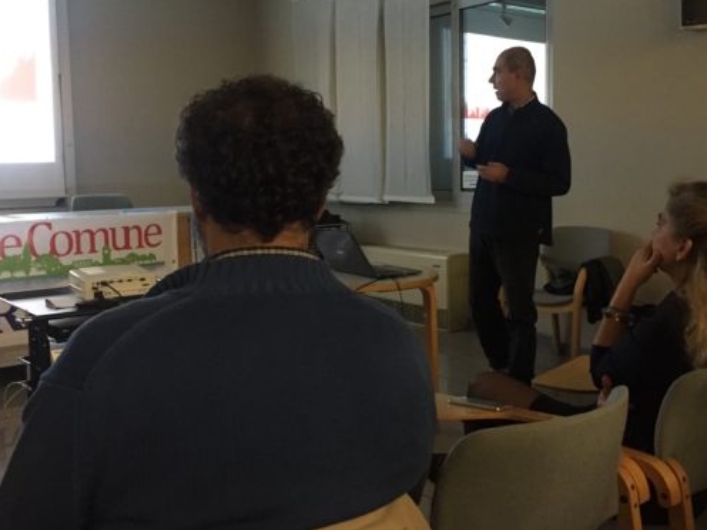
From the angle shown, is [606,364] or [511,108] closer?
[606,364]

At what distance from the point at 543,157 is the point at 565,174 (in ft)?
0.38

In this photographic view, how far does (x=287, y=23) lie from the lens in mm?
6597

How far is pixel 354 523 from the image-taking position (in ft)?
2.84

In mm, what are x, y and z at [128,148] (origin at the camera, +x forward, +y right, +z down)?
(6366, -1830, -950)

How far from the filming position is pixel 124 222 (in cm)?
396

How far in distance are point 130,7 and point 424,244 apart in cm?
310

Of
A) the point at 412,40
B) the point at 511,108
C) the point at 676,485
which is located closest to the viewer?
the point at 676,485

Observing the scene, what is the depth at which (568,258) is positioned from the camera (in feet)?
13.9

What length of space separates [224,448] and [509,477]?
0.49 metres

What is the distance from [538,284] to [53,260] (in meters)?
2.74

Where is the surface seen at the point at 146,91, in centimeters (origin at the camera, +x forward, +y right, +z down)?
(642, -171, -143)

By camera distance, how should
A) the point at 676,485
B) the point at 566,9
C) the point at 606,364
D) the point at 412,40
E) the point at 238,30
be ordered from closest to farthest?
the point at 676,485 < the point at 606,364 < the point at 566,9 < the point at 412,40 < the point at 238,30

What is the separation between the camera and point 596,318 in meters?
3.94

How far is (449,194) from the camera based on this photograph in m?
5.33

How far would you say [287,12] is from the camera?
258 inches

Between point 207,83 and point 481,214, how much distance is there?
13.5 feet

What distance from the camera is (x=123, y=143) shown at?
6330 mm

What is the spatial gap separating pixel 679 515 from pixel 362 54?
4766 mm

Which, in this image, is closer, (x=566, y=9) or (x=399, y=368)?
(x=399, y=368)

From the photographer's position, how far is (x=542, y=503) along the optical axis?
1160 millimetres

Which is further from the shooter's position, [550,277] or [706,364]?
[550,277]

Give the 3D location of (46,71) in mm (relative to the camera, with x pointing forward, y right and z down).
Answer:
(5813, -2292, -1443)
